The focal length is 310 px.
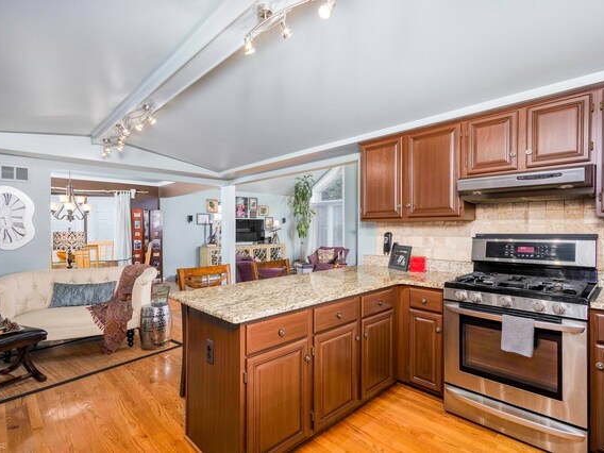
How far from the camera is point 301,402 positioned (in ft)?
5.92

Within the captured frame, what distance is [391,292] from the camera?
8.13 feet

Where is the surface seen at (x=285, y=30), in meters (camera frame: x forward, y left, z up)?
(1.47, 0.07, 0.92)

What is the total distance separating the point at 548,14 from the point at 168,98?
8.14 ft

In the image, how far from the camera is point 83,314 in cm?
334

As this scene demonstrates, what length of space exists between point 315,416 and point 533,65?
2.49m

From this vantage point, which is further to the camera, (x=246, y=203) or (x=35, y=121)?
(x=246, y=203)

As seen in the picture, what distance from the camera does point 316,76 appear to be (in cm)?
226

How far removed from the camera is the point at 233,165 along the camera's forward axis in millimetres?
4801

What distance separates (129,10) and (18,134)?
2841mm

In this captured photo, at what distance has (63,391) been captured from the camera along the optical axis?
262cm

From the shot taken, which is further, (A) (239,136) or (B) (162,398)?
(A) (239,136)

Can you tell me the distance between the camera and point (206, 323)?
176 centimetres

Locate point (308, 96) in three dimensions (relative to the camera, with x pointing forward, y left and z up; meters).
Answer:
(2.55, -0.06, 1.06)

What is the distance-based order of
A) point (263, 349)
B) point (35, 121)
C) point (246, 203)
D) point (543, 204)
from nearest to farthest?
point (263, 349) → point (543, 204) → point (35, 121) → point (246, 203)

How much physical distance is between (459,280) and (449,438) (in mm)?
1008

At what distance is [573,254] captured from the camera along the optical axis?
7.01ft

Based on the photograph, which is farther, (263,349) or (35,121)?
(35,121)

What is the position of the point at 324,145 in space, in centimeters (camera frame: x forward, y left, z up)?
(341, -25, 89)

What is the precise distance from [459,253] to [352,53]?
1.88 meters

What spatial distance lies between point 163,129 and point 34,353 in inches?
110

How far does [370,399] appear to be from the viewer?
2346mm

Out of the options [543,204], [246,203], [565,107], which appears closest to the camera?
[565,107]
